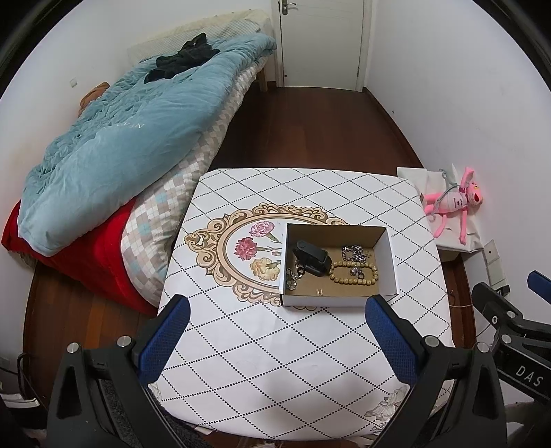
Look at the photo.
Find the depth of the diamond-pattern cloth at [274, 345]. Answer in m. Format: JSON -> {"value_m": 0.296}
From the viewpoint of this shot, is the open white cardboard box at [392, 261] under 0.2 metres away? Format: JSON -> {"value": false}
How far is the surface at [430, 125] from me, looking through this camera in m? Format: JSON -> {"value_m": 0.884}
Ranking the pink plush toy at [455, 203] and the blue quilt at [129, 144] by distance from the camera, which comes out farther? Format: JSON -> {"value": "pink plush toy"}
Tell me the distance from the viewpoint to the surface at [306, 280]. Answer in m. Format: JSON -> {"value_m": 0.353}
What's the distance between the blue quilt at [129, 144] and the pink plush toy at [455, 203] in m? Format: JSON -> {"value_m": 1.115}
Could you tell me how far apart the open white cardboard box at [392, 261] and the diamond-pattern cloth at [274, 345] really are in m? Format: JSON -> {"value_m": 0.226}
